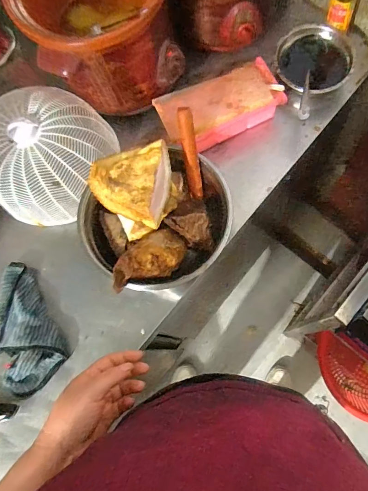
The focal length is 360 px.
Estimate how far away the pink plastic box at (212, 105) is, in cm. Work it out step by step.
Edge pixels: (168, 137), (283, 86)
Physical size ≈ 22.9 cm
Size in the image = √((283 − 168)² + (137 − 86)²) = 126 px
Distance from the camera = focal length × physical size / size in the image = 360 × 22.9 / 126 = 65.4 cm
